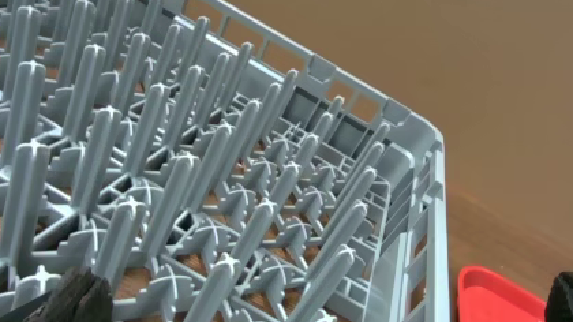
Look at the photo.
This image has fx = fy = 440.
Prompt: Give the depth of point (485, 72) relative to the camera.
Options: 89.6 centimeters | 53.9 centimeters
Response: 53.9 centimeters

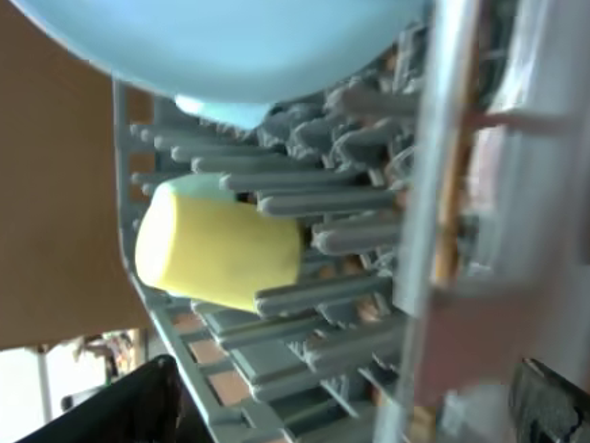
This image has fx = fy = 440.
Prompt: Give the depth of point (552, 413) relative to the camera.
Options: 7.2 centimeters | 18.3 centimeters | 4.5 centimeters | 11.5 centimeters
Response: 7.2 centimeters

